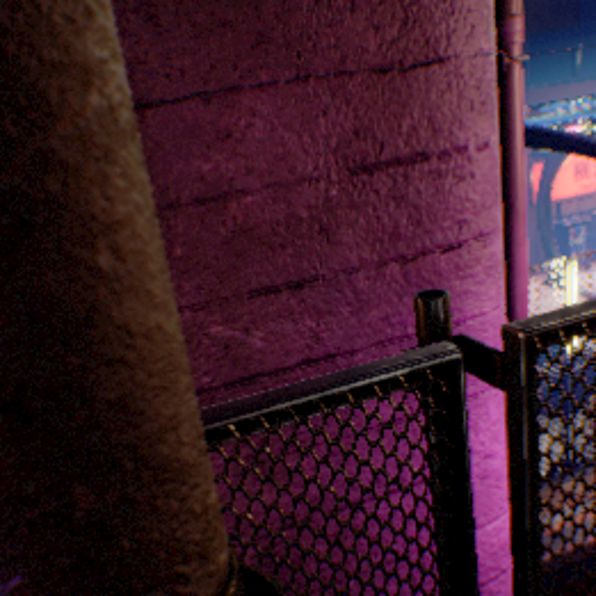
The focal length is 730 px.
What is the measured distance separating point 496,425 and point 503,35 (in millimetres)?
1975

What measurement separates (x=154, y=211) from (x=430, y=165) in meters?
2.92

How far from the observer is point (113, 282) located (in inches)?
17.4

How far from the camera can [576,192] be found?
2962 centimetres

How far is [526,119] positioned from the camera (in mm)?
20096

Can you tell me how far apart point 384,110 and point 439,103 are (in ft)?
0.87

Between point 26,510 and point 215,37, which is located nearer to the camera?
point 26,510

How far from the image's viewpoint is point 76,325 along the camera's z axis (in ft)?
1.40

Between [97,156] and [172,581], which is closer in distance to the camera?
[97,156]

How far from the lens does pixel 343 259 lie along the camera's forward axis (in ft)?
10.6

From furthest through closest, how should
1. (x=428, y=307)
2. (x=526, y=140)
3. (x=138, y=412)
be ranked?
(x=526, y=140)
(x=428, y=307)
(x=138, y=412)

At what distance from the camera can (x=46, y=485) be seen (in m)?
0.44

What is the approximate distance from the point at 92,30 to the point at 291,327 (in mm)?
2804

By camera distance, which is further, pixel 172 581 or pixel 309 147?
pixel 309 147

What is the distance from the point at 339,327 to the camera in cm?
330

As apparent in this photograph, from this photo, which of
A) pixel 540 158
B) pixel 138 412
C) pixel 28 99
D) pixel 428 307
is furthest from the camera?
pixel 540 158

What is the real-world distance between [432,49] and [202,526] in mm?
2985

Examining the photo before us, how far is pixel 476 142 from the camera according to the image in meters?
3.38

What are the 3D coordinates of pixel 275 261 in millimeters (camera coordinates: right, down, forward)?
(-91, -139, 3130)

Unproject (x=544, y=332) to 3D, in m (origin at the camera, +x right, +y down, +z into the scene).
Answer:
(0.52, 0.08, 1.53)

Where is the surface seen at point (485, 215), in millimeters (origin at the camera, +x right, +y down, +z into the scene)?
(892, -372, 3490)

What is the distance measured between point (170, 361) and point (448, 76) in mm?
3007

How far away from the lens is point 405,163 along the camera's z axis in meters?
3.24
